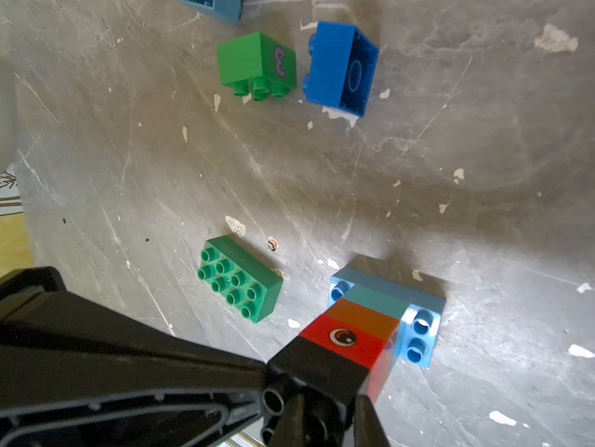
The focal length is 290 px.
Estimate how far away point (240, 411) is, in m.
0.10
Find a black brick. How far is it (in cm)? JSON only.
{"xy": [321, 371], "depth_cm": 9.1}
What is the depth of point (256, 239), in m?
0.21
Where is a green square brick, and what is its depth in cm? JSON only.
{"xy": [256, 64], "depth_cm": 14.4}
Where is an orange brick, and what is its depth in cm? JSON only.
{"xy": [366, 319], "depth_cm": 12.6}
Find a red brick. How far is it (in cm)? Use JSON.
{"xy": [344, 341], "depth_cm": 10.7}
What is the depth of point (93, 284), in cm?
34.1
